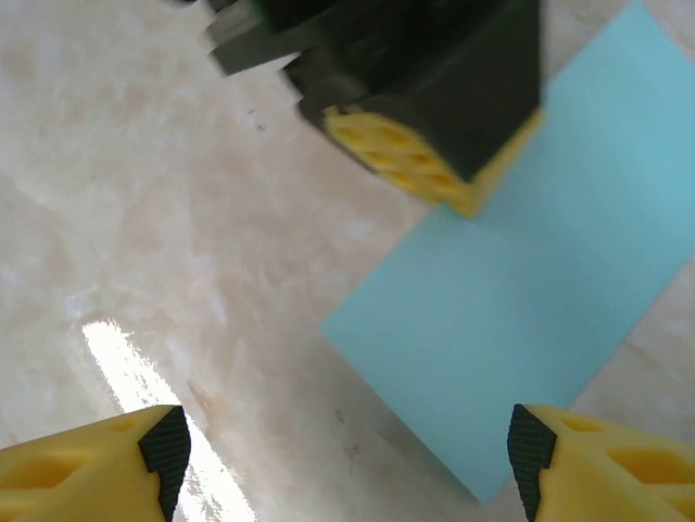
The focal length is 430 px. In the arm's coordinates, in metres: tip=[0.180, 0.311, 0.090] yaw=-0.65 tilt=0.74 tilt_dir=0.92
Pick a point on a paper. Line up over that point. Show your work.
Paper: at (501, 310)
Going straight down, the gripper lands at: (350, 411)
Gap right in the picture ≈ 0.064 m
Gap up in the picture ≈ 0.040 m
Picture right, in the arm's axes = (cos(yaw), sin(yaw)) = (cos(-0.65), sin(-0.65)) = (0.796, -0.605)
Picture up, in the arm's axes = (-sin(yaw), cos(yaw)) = (0.605, 0.796)
Move = gap right × picture right + gap up × picture up = 0.064 × (0.796, -0.605) + 0.040 × (0.605, 0.796) = (0.075, -0.007) m
Goal = tip + move = (0.180, 0.311) + (0.075, -0.007) = (0.255, 0.304) m
Length of the move = √(0.075² + (-0.007)²) = 0.075 m
Lined up before moving (within 0.02 m)? 0.075 ≥ 0.02, so no
